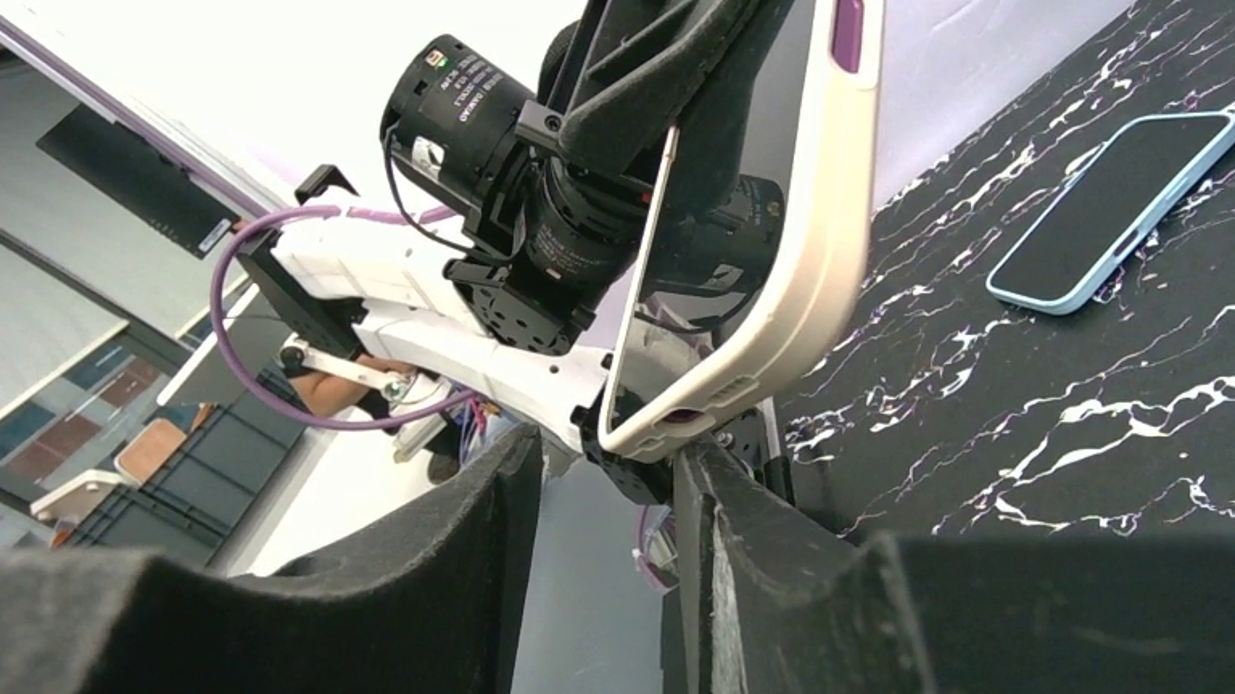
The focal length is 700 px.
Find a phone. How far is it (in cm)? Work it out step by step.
Position in the image: (1158, 155)
Endpoints: (1018, 305), (1198, 113)
Apparent span = sqrt((1198 - 1018)^2 + (305 - 113)^2) = 263 px
True span ≈ 15.5 cm
Depth = focal length * true span / apparent span = 700 * 15.5 / 263 = 41.3 cm
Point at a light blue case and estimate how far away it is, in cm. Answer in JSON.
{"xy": [1068, 303], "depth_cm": 40.6}
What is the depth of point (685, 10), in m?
0.174
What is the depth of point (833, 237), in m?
0.090
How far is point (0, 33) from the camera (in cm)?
64.1
